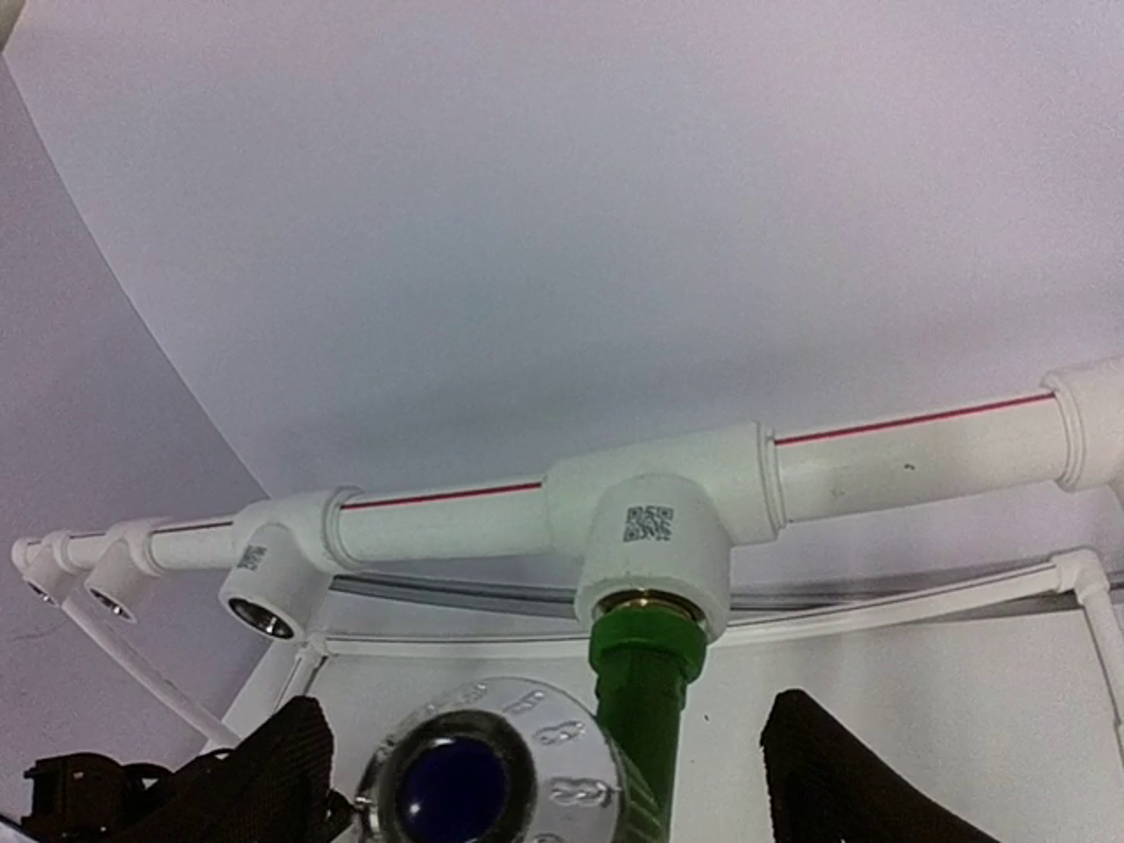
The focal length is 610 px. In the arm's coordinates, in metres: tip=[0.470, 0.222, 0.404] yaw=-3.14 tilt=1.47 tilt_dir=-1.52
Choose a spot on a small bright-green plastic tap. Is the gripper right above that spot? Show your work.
Small bright-green plastic tap: at (647, 703)
Spot straight below the gripper: (574, 739)
Offset right in the image ≈ 0.010 m
Offset up in the image ≈ 0.016 m
Image right, in the arm's axes = (cos(yaw), sin(yaw)) = (cos(-3.14), sin(-3.14)) = (-1.000, -0.002)
Image up, in the arm's axes = (-sin(yaw), cos(yaw)) = (0.002, -1.000)
Move = offset right × image right + offset up × image up = 0.010 × (-1.000, -0.002) + 0.016 × (0.002, -1.000) = (-0.010, -0.016) m
Goal = tip + move = (0.470, 0.222) + (-0.010, -0.016) = (0.460, 0.206) m
Length of the move = √((-0.010)² + (-0.016)²) = 0.019 m
Lined up (within 0.02 m)? 0.019 < 0.02, so yes
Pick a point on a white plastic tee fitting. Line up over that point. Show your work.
White plastic tee fitting: at (659, 510)
Spot straight below the gripper: (574, 739)
Offset right in the image ≈ 0.022 m
Offset up in the image ≈ 0.058 m
Image right, in the arm's axes = (cos(yaw), sin(yaw)) = (cos(-3.14), sin(-3.14)) = (-1.000, -0.002)
Image up, in the arm's axes = (-sin(yaw), cos(yaw)) = (0.002, -1.000)
Move = offset right × image right + offset up × image up = 0.022 × (-1.000, -0.002) + 0.058 × (0.002, -1.000) = (-0.022, -0.058) m
Goal = tip + move = (0.470, 0.222) + (-0.022, -0.058) = (0.448, 0.164) m
Length of the move = √((-0.022)² + (-0.058)²) = 0.062 m
Lined up before moving (within 0.02 m)? 0.062 ≥ 0.02, so no
